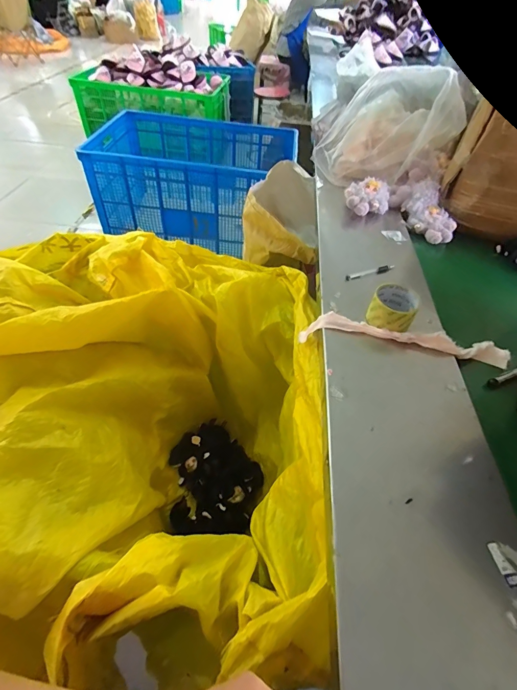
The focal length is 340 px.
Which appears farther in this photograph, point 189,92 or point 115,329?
point 189,92

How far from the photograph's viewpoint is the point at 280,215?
134.3 cm

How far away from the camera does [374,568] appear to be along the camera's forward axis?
39.7 cm

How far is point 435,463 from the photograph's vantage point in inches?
18.94

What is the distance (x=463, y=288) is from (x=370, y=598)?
0.952 meters

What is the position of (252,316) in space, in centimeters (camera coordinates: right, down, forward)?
(-1.6, -7.2, 85.2)

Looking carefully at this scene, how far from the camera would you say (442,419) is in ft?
1.752

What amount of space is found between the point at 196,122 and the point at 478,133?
176.9 cm

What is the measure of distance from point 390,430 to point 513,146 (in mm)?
745

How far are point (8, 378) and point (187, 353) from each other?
1.294ft

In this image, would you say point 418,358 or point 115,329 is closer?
point 418,358

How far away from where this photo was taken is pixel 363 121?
994 mm

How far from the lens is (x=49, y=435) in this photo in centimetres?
63.5

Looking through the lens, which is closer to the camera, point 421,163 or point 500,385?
point 500,385

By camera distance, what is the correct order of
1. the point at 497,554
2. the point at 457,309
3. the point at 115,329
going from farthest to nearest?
1. the point at 457,309
2. the point at 115,329
3. the point at 497,554

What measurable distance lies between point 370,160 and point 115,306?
793 millimetres

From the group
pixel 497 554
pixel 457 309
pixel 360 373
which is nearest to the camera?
pixel 497 554

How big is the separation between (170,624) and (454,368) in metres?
0.739

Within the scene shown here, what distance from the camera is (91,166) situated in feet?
5.216

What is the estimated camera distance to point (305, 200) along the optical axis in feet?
4.260

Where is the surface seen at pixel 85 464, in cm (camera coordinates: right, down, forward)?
(-32.0, 22.1, 63.2)

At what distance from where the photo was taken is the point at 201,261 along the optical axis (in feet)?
3.446

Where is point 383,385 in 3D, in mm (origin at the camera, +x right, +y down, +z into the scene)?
(211, 68, 575)
